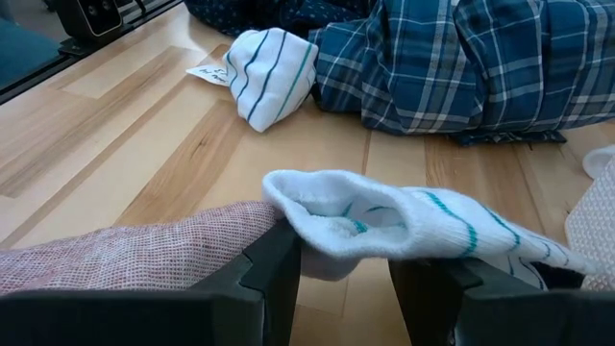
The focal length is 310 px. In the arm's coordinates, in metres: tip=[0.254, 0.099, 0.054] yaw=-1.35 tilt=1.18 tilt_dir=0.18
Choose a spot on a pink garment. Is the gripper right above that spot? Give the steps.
Pink garment: pixel (193, 249)
Going straight down, the gripper lands at: (341, 227)
Gap right in the picture ~ -0.047 m
Gap up in the picture ~ -0.013 m
Picture right, in the arm's axes = (cos(yaw), sin(yaw)) = (cos(-1.35), sin(-1.35)) = (0.219, -0.976)
Picture up, in the arm's axes = (-sin(yaw), cos(yaw)) = (0.976, 0.219)
Move = gap right * picture right + gap up * picture up = -0.047 * (0.219, -0.976) + (-0.013) * (0.976, 0.219) = (-0.023, 0.043) m
Goal = tip + move = (0.254, 0.099) + (-0.023, 0.043) = (0.231, 0.142) m
Length of the move = sqrt((-0.023)**2 + 0.043**2) = 0.049 m
Lined up (within 0.02 m)? 0.049 >= 0.02, so no
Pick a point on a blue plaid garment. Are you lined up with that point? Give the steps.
Blue plaid garment: pixel (483, 70)
Going straight down, the gripper lands at: (341, 227)
Gap right in the picture ~ 0.110 m
Gap up in the picture ~ 0.139 m
Picture right, in the arm's axes = (cos(yaw), sin(yaw)) = (cos(-1.35), sin(-1.35)) = (0.219, -0.976)
Picture up, in the arm's axes = (-sin(yaw), cos(yaw)) = (0.976, 0.219)
Move = gap right * picture right + gap up * picture up = 0.110 * (0.219, -0.976) + 0.139 * (0.976, 0.219) = (0.160, -0.077) m
Goal = tip + move = (0.254, 0.099) + (0.160, -0.077) = (0.414, 0.022) m
Length of the move = sqrt(0.160**2 + (-0.077)**2) = 0.178 m
Lined up (within 0.02 m)? 0.178 >= 0.02, so no
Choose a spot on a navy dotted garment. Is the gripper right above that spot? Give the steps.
Navy dotted garment: pixel (235, 15)
Going straight down, the gripper lands at: (341, 227)
Gap right in the picture ~ -0.093 m
Gap up in the picture ~ 0.312 m
Picture right, in the arm's axes = (cos(yaw), sin(yaw)) = (cos(-1.35), sin(-1.35)) = (0.219, -0.976)
Picture up, in the arm's axes = (-sin(yaw), cos(yaw)) = (0.976, 0.219)
Move = gap right * picture right + gap up * picture up = -0.093 * (0.219, -0.976) + 0.312 * (0.976, 0.219) = (0.284, 0.159) m
Goal = tip + move = (0.254, 0.099) + (0.284, 0.159) = (0.538, 0.258) m
Length of the move = sqrt(0.284**2 + 0.159**2) = 0.325 m
Lined up (within 0.02 m)? 0.325 >= 0.02, so no
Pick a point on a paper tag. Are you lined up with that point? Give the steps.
Paper tag: pixel (209, 72)
Going straight down, the gripper lands at: (341, 227)
Gap right in the picture ~ -0.101 m
Gap up in the picture ~ 0.211 m
Picture right, in the arm's axes = (cos(yaw), sin(yaw)) = (cos(-1.35), sin(-1.35)) = (0.219, -0.976)
Picture up, in the arm's axes = (-sin(yaw), cos(yaw)) = (0.976, 0.219)
Move = gap right * picture right + gap up * picture up = -0.101 * (0.219, -0.976) + 0.211 * (0.976, 0.219) = (0.184, 0.145) m
Goal = tip + move = (0.254, 0.099) + (0.184, 0.145) = (0.438, 0.244) m
Length of the move = sqrt(0.184**2 + 0.145**2) = 0.234 m
Lined up (within 0.02 m)? 0.234 >= 0.02, so no
